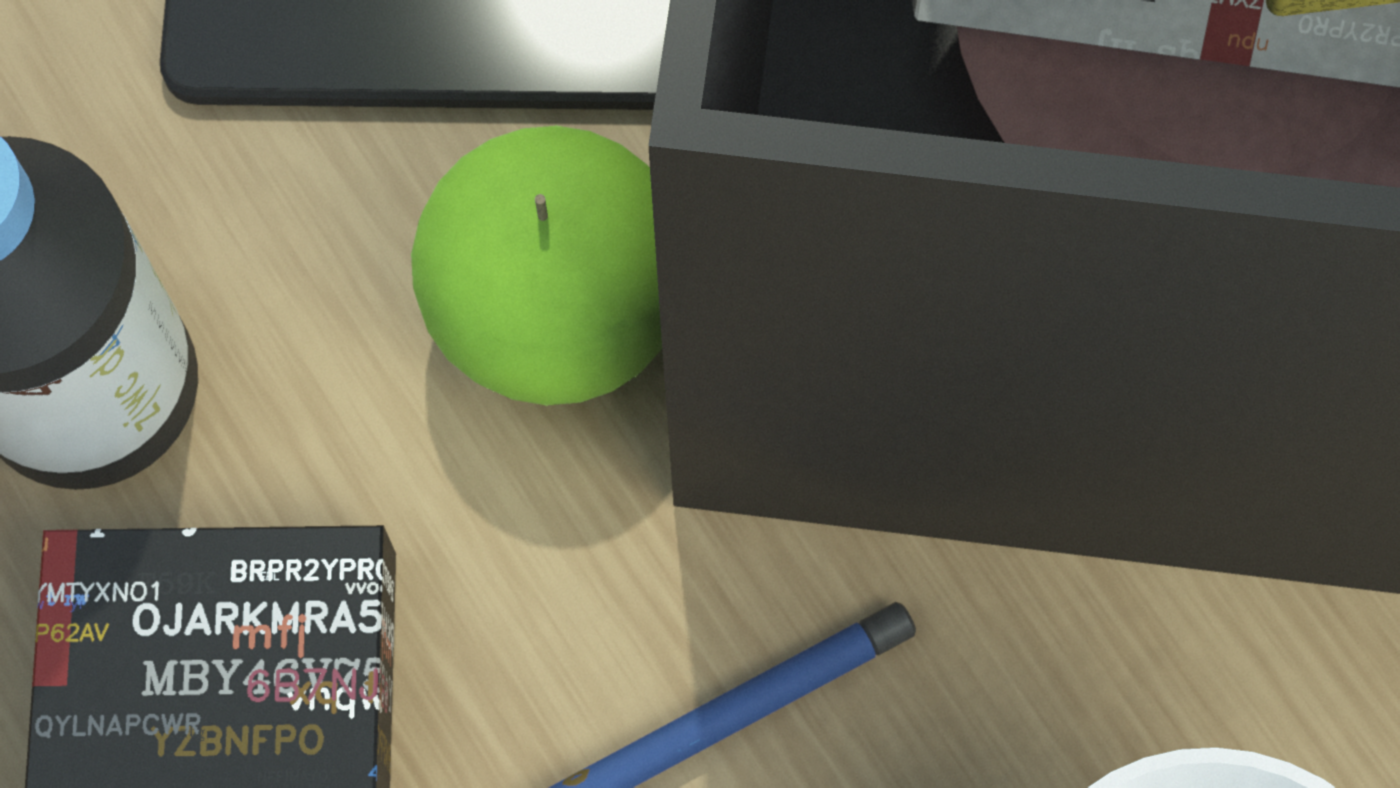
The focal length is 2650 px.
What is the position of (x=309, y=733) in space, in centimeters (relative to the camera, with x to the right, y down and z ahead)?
(-9.2, 8.0, 62.5)

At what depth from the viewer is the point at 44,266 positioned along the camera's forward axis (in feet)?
1.906

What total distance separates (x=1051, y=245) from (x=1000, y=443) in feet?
0.380

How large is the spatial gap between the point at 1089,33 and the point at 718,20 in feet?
0.612

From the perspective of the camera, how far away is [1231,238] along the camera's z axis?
46.7cm

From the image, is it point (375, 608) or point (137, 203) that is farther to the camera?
point (137, 203)

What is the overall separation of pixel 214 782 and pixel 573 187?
0.537 ft

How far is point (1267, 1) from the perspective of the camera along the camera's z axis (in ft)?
1.814

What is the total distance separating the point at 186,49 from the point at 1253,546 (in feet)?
1.004

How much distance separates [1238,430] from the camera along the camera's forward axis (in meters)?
0.561

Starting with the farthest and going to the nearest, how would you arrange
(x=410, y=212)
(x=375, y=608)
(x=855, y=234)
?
1. (x=410, y=212)
2. (x=375, y=608)
3. (x=855, y=234)

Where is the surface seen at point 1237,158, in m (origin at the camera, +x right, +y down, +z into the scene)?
(0.140, -0.061, 0.691)

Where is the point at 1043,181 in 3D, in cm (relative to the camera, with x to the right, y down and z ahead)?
(5.9, -3.7, 45.8)

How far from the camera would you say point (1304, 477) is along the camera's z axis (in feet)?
1.918

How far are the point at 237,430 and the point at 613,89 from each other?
0.133m

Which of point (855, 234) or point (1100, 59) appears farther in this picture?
point (1100, 59)

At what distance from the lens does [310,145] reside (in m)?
0.705

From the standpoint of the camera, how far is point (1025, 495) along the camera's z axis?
62.3 centimetres

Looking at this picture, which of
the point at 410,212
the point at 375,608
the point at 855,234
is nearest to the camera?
the point at 855,234

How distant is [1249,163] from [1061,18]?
0.079 metres

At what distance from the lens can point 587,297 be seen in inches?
24.70

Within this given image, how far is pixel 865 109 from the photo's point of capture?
0.701m
